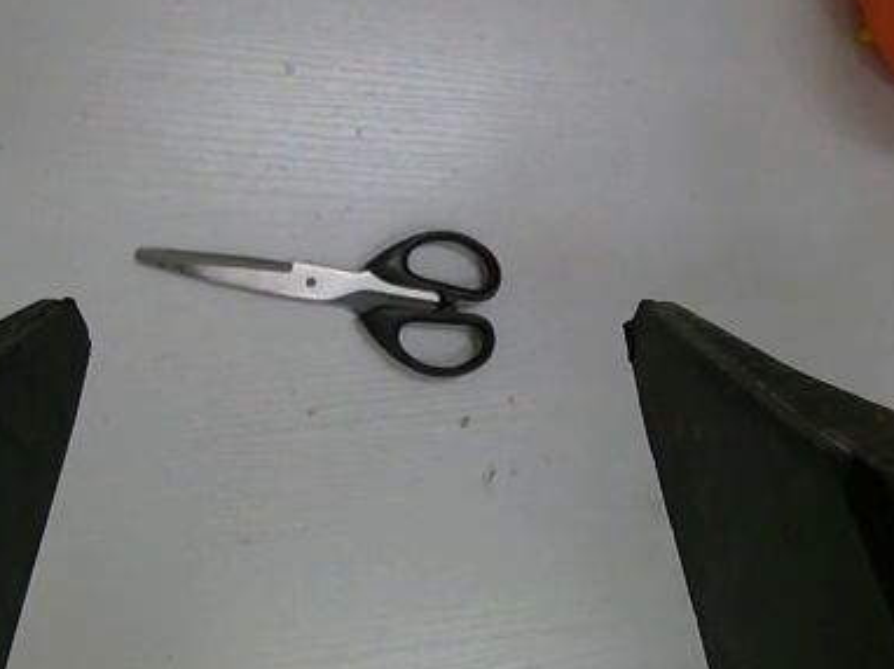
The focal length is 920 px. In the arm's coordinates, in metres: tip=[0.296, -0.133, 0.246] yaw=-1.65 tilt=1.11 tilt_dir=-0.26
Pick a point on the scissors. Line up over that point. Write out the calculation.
Scissors: pixel (382, 293)
Going straight down, the gripper lands at: (179, 361)
Offset right in the image: about 0.085 m
Offset up in the image: about 0.030 m
Image right, in the arm's axes = (cos(yaw), sin(yaw)) = (cos(-1.65), sin(-1.65)) = (-0.079, -0.997)
Image up, in the arm's axes = (-sin(yaw), cos(yaw)) = (0.997, -0.079)
Move = offset right * image right + offset up * image up = 0.085 * (-0.079, -0.997) + 0.030 * (0.997, -0.079) = (0.023, -0.087) m
Target = tip + move = (0.296, -0.133) + (0.023, -0.087) = (0.319, -0.220) m
Length of the move = sqrt(0.023^2 + (-0.087)^2) = 0.090 m
Already lined up (within 0.02 m)? 0.090 >= 0.02, so no
